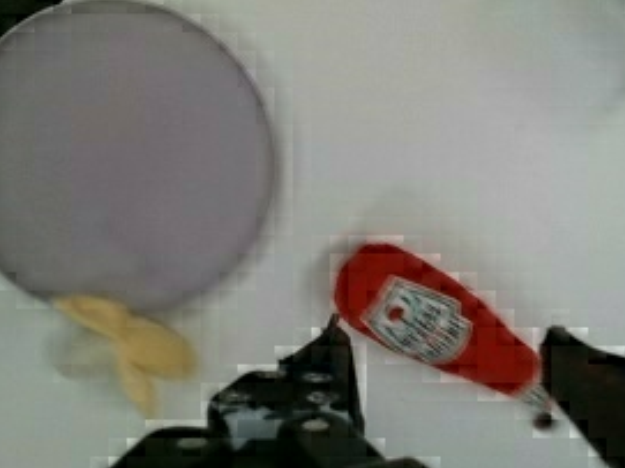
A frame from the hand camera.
**Question:** Any idea how far the spot at pixel <427, 296> is from the Ketchup @ <434, 328>?
**Answer:** 1.0 in

**Question:** Give me the depth of the Ketchup @ <434, 328>.
**Answer:** 21.7 in

**Question:** How far away does the spot at pixel <427, 296> sit from the point where this was shot?
**Answer:** 21.8 in

**Question:** Please report the distance between the lens and the spot at pixel <167, 95>.
**Answer:** 21.4 in

**Question:** What's the depth to the spot at pixel <277, 462>?
**Answer:** 4.2 in

**Question:** What depth does the camera see the spot at pixel <347, 434> at?
**Answer:** 4.3 in

